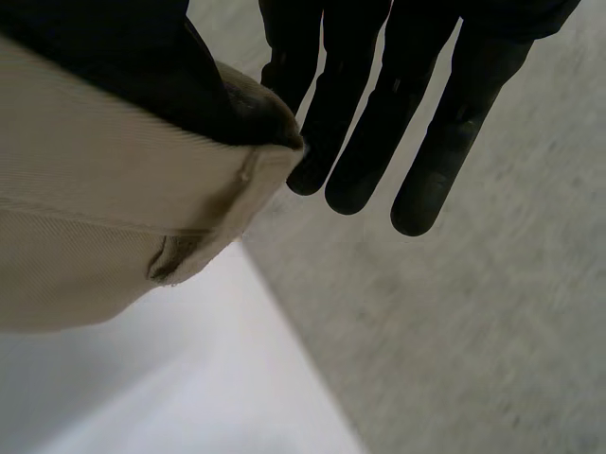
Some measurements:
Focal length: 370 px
the surface at column 282, row 256 vs the surface at column 254, row 375 nearer: surface at column 254, row 375
the surface at column 424, row 372 compared to the surface at column 258, row 346, nearer: surface at column 258, row 346
the surface at column 461, row 155 depth estimate (mm): 118
the surface at column 509, row 348 range from camera (mm): 509
the surface at column 375, row 227 distance to camera (mm): 541
